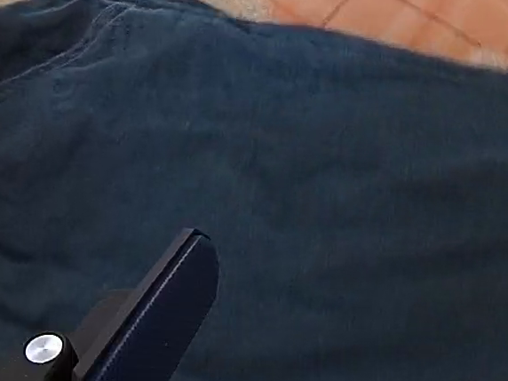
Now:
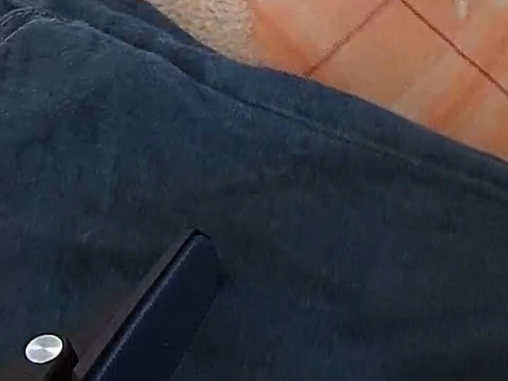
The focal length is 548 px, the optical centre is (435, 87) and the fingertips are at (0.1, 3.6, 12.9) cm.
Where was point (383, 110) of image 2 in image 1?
[368, 38]
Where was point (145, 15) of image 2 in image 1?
[201, 5]
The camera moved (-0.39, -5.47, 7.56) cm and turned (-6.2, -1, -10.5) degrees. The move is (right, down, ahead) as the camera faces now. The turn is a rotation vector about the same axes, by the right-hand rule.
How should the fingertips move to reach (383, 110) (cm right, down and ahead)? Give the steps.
In image 1: (368, 38)
Lens distortion: small
Corrected for the turn = (368, 38) rotated by (6.2, 1, 10.5) degrees = (392, -33)
Disparity in y = -33 − 110 = -143 px
Pixels from centre = -33 − 87 = -120 px
Depth = (focal length × move down − pixels from centre × move ahead) / disparity = (548 × (-5.47) − (-120) × 7.56) / (-143) = (-2997.56 − (-907.2)) / (-143) = -2090.36 / (-143) = 14.6 cm
Right of the camera = (x − centre x) × depth / focal length = (383 − 435) × 14.6 / 548 = -1.4 cm
Down from the camera = (y − centre y) × depth / focal length = (110 − 87) × 14.6 / 548 = 0.6 cm
From the fingertips = (right, down, depth) − fingertips = (-1.4, 0.6, 14.6) − (0.1, 3.6, 12.9) = (-1.5, -3.0, 1.7) cm
Between the fingers? no
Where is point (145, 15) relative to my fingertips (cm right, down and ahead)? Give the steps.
In image 1: (201, 5)
Lens distortion: large, but it mostly cancels out here
Corrected for the turn = (201, 5) rotated by (6.2, 1, 10.5) degrees = (231, -97)
Disparity in y = -97 − 15 = -112 px
Pixels from centre = -97 − 87 = -184 px
Depth = (focal length × move down − pixels from centre × move ahead) / disparity = (548 × (-5.47) − (-184) × 7.56) / (-112) = (-2997.56 − (-1391.04)) / (-112) = -1606.52 / (-112) = 14.3 cm
Right of the camera ≈ -8.4 cm
Down from the camera ≈ -2.1 cm
From the fingertips = (right, down, depth) − fingertips = (-8.4, -2.1, 14.3) − (0.1, 3.6, 12.9) = (-8.5, -5.7, 1.4) cm
Between the fingers? no
